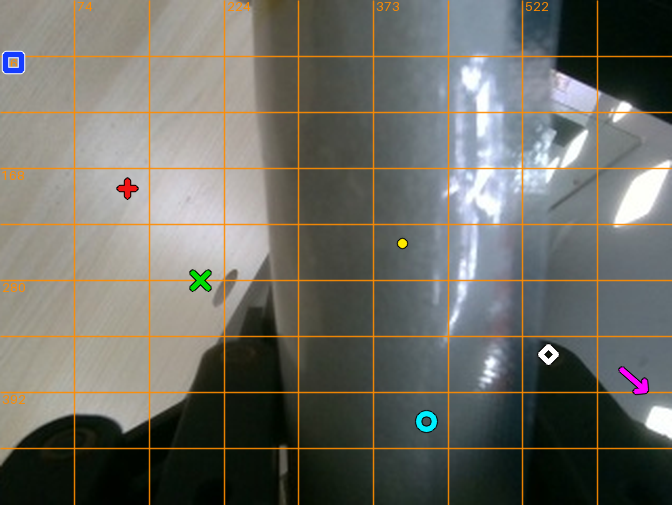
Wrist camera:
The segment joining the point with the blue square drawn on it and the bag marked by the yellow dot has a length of 7.8 inches.
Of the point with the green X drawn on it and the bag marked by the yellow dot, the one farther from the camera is the point with the green X drawn on it.
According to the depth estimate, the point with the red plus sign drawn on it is 11.3 inches from the camera.
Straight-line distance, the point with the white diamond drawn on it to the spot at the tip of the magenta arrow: 98.7 inches.
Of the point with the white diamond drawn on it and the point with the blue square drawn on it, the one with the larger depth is the point with the blue square drawn on it.
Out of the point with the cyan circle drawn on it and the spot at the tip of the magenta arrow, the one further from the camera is the spot at the tip of the magenta arrow.
